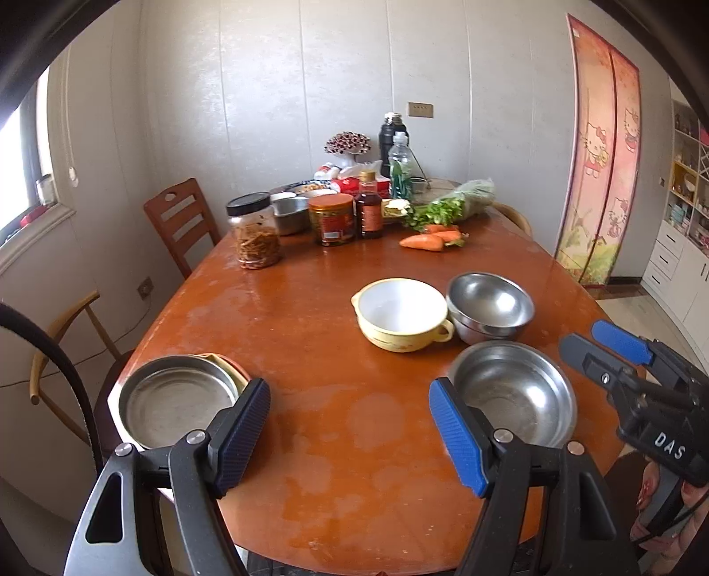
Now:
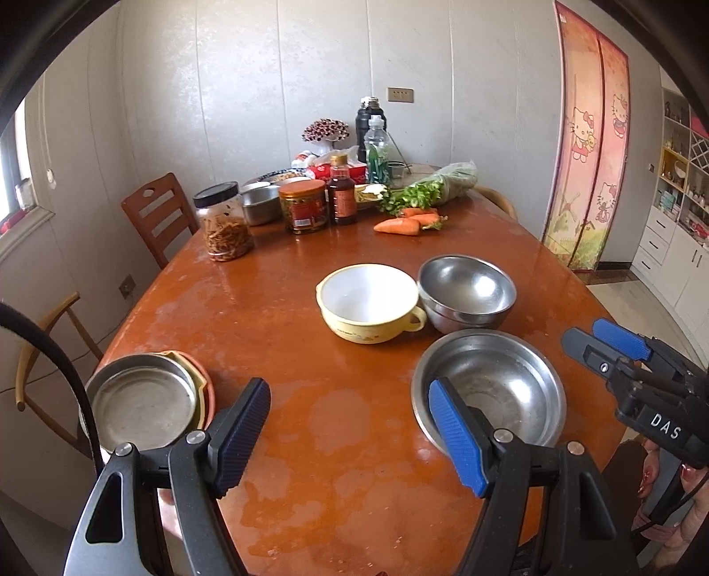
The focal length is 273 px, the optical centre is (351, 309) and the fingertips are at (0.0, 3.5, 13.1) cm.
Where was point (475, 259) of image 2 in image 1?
[496, 276]
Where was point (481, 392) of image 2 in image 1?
[501, 397]
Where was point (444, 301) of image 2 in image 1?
[470, 314]
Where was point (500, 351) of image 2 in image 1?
[519, 361]
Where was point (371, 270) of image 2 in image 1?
[403, 284]
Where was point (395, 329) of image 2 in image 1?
[426, 339]
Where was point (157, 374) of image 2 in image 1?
[195, 375]
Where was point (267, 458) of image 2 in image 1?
[309, 456]
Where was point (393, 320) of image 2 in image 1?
[425, 331]
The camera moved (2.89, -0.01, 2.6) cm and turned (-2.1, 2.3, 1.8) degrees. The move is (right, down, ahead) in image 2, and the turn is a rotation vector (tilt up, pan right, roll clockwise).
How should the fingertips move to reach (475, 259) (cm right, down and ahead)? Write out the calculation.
Match in image 1: (496, 276)
Lens distortion: too large to triangulate
Depth by eye ≈ 32.2 cm
Right of the camera ≈ 15.9 cm
Down from the camera ≈ -6.4 cm
Offset = (right, down, depth) - fingertips = (15.9, -6.4, 32.2) - (0.0, 3.5, 13.1) = (15.9, -9.9, 19.1) cm
Between the fingers? no
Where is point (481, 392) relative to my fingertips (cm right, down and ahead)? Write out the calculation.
Match in image 1: (501, 397)
Lens distortion: too large to triangulate
Depth by eye ≈ 24.4 cm
Right of the camera ≈ 13.1 cm
Down from the camera ≈ 8.4 cm
Offset = (right, down, depth) - fingertips = (13.1, 8.4, 24.4) - (0.0, 3.5, 13.1) = (13.1, 4.9, 11.3) cm
Between the fingers? no
